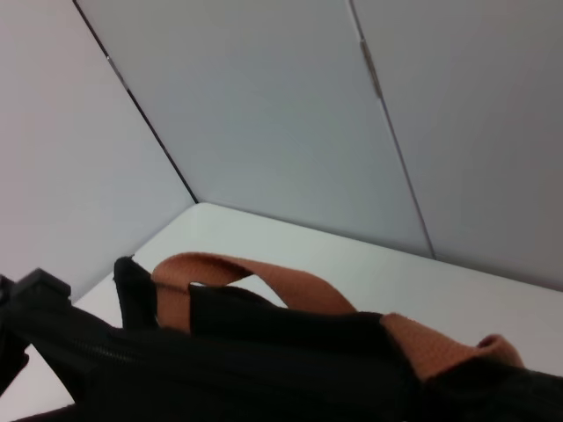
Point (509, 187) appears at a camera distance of 15 in.
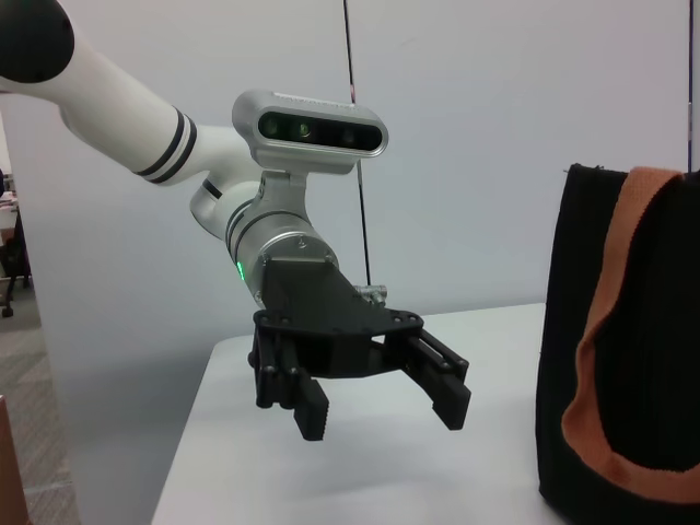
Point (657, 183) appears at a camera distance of 12 in.
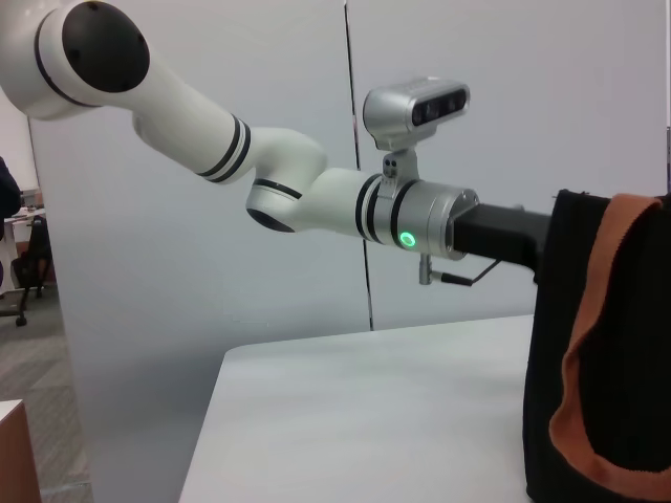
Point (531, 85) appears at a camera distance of 32 in.
